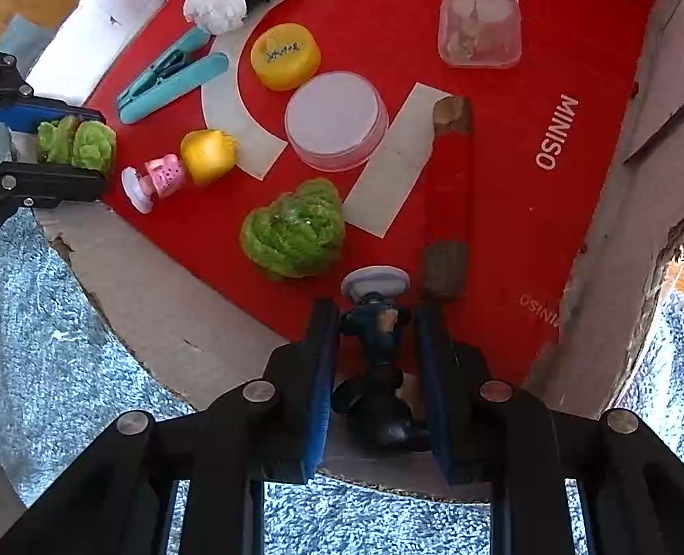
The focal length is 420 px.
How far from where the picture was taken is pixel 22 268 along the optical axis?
0.203m

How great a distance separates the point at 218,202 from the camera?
6.53 inches

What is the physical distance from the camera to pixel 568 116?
13.5 cm

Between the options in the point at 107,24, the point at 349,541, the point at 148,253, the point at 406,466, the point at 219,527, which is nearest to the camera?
the point at 219,527

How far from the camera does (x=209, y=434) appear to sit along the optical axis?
0.232 feet

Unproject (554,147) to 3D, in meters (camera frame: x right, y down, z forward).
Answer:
(0.079, -0.046, 0.136)

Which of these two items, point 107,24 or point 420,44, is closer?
point 420,44

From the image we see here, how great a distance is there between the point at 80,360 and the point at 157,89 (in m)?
0.140

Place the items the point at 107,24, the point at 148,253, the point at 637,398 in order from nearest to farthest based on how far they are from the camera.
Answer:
1. the point at 637,398
2. the point at 148,253
3. the point at 107,24

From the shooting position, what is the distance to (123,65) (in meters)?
0.197

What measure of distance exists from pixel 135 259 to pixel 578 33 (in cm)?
20.7

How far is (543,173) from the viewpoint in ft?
0.446

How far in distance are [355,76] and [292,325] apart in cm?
9.7

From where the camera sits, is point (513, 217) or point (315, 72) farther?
point (315, 72)

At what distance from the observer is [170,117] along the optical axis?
18.2 centimetres

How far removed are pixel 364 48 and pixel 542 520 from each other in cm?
17.9

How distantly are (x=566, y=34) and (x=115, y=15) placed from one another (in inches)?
9.46

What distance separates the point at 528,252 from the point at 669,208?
0.178 ft

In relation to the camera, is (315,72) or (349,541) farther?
(315,72)

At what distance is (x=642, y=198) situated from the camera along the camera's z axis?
109mm

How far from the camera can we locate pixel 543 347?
0.125m

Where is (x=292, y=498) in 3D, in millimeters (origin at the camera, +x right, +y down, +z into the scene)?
(-20, 88, 148)

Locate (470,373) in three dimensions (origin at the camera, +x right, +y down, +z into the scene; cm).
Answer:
(2.8, 2.2, 8.8)
